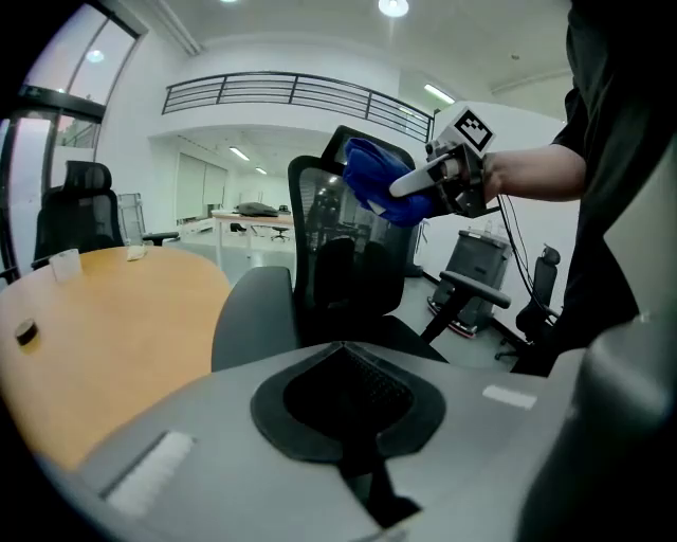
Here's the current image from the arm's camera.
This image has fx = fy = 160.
- Distance of point (423, 247) from the lens?
- 2.9 m.
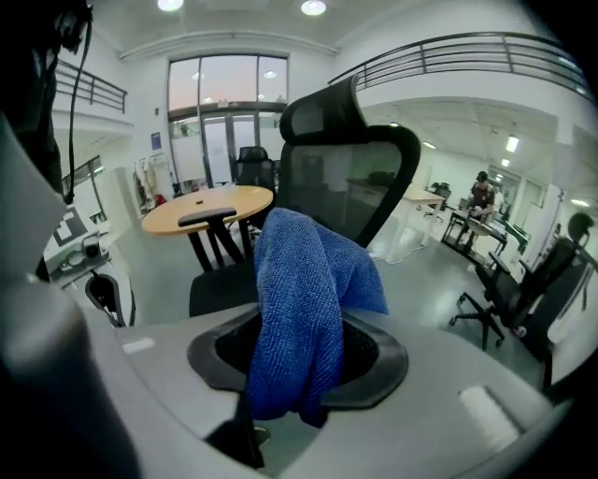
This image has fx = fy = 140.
- Distance of point (229, 156) from the lens?
- 3.7 m.
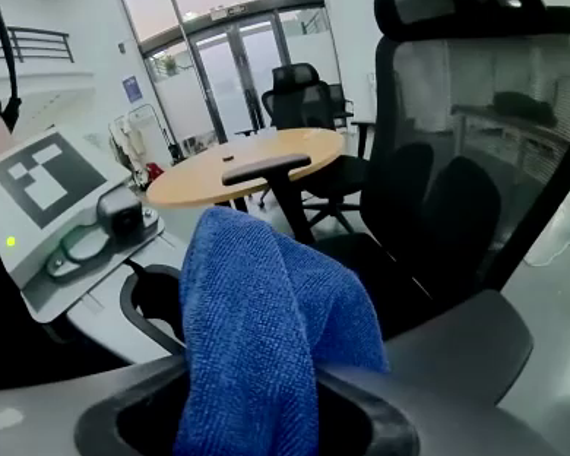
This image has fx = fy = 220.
- Distance of point (298, 151) from the lens?
- 0.9 m.
